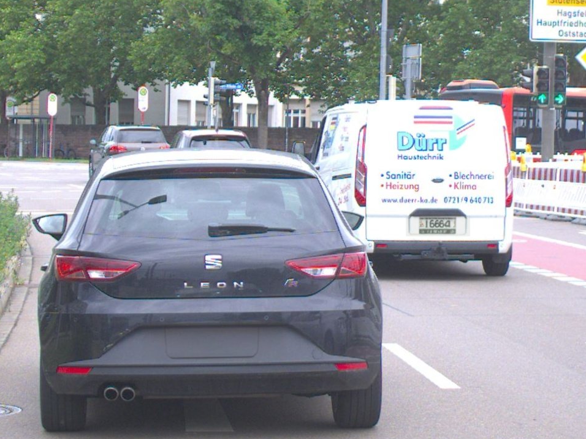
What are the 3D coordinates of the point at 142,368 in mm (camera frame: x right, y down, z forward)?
(-682, 671, 9529)

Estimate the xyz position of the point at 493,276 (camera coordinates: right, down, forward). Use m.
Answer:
(2.24, 0.63, 23.54)

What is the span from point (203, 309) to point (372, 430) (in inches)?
46.1

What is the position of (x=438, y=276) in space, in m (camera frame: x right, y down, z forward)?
(1.62, 0.63, 23.49)

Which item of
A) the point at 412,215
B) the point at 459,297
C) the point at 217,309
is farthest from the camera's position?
the point at 412,215

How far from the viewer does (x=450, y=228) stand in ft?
73.9

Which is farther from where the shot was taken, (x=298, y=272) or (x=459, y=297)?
(x=459, y=297)

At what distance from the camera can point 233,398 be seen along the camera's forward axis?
31.4ft

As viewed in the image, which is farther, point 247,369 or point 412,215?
point 412,215

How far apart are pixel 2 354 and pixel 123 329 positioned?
17.9ft

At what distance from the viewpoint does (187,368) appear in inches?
376

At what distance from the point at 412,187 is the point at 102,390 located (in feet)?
42.8

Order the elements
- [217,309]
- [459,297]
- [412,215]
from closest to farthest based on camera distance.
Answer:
[217,309] → [459,297] → [412,215]

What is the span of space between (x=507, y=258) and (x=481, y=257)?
2.26 ft

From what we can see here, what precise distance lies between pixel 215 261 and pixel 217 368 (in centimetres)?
49

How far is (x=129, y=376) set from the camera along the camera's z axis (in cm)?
959

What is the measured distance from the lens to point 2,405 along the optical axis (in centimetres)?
1193

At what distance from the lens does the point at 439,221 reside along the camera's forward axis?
22.4 meters

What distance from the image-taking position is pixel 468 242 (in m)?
22.6

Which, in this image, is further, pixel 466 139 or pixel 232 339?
pixel 466 139

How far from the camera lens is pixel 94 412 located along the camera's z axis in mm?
9792

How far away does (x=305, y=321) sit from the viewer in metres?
9.56

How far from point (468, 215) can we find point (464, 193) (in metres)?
0.24
